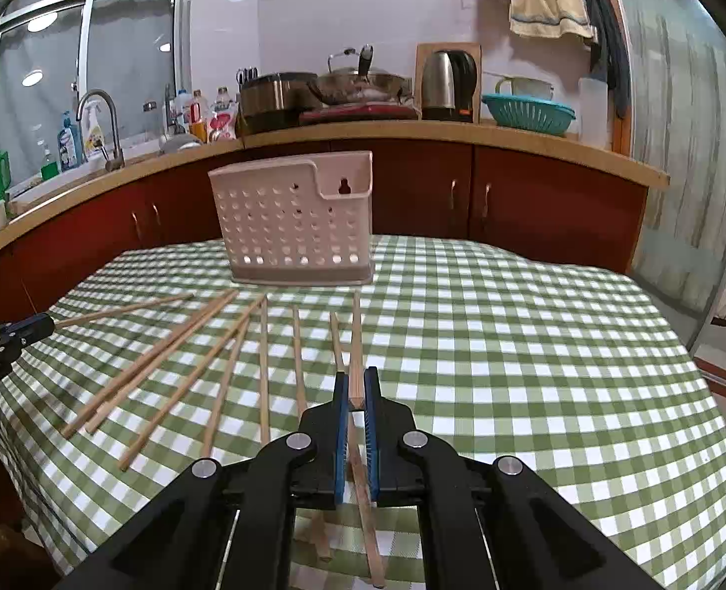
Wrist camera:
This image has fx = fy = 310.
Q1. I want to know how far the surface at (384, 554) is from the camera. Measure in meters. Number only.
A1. 0.116

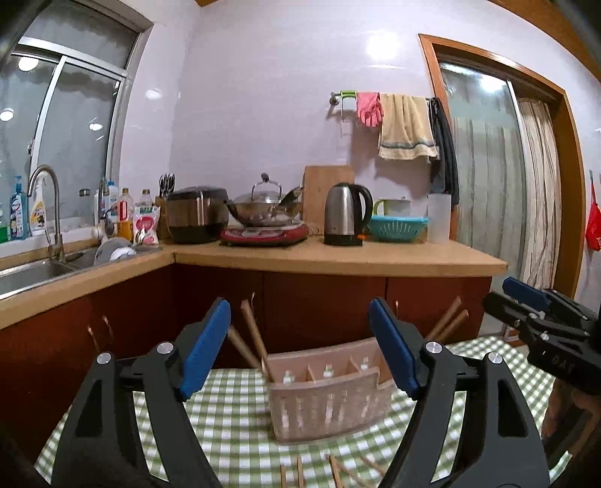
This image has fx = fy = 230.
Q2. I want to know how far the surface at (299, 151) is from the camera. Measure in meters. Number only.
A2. 1.181

